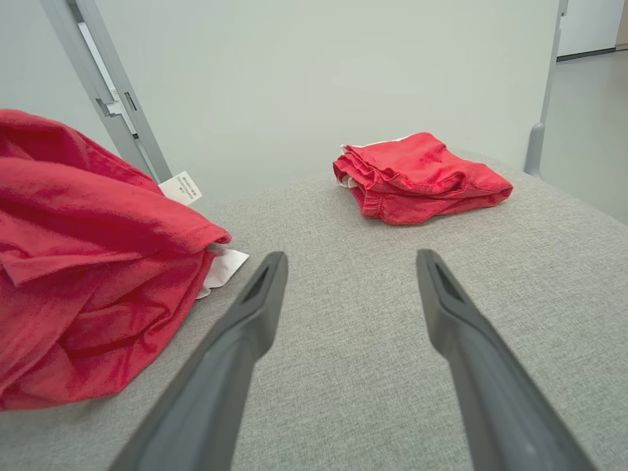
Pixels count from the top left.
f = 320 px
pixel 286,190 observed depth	455 mm
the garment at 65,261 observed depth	179 mm
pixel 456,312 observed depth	79 mm
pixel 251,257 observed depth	318 mm
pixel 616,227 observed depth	269 mm
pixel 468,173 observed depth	299 mm
